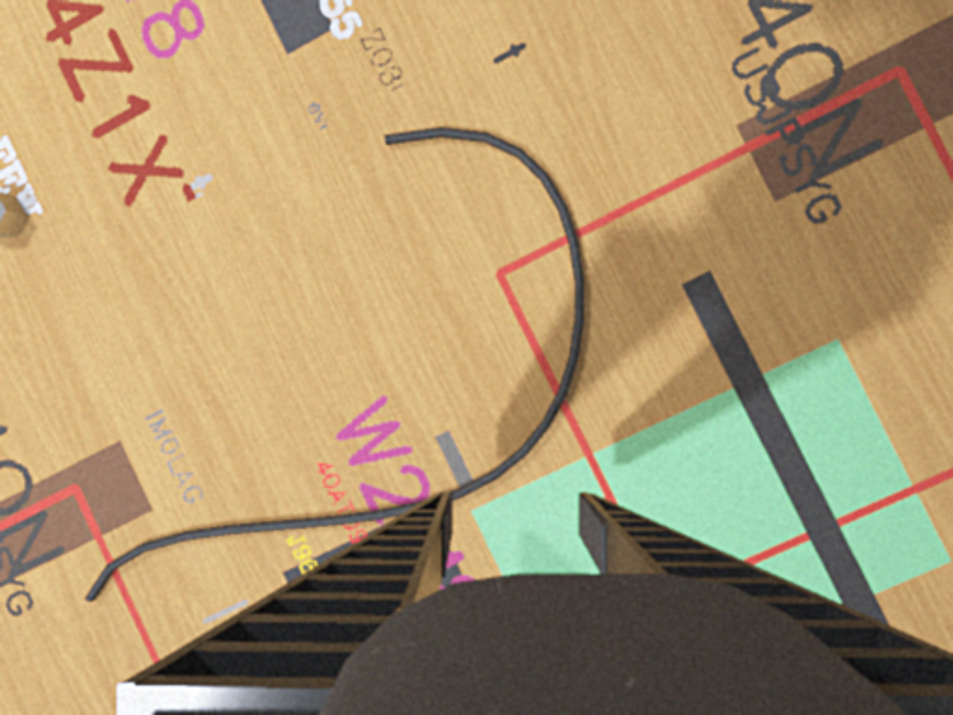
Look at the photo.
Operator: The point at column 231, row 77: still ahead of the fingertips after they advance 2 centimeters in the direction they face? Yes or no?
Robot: yes
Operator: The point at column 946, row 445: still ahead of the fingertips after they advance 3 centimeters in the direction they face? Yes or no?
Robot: no
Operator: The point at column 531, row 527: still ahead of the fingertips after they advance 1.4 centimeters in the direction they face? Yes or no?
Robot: yes
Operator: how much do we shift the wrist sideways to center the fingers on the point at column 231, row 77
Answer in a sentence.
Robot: It's 11 centimeters left.
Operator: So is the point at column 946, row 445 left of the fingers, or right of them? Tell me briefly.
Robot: Right, as far as I can tell.
